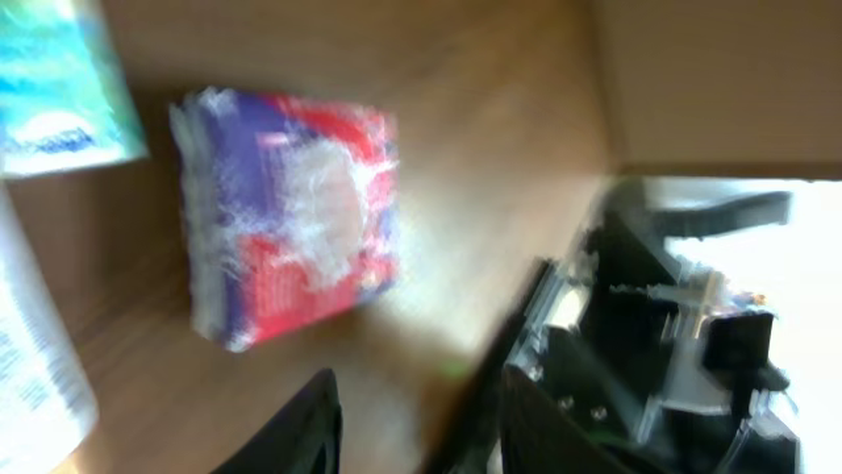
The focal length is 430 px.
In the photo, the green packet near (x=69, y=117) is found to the left of the gripper.
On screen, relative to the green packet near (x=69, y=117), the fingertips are lower.
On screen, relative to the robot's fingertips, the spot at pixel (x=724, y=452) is lower.
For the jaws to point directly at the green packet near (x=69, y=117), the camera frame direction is up.
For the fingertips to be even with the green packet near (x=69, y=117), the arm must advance 11.3 cm.
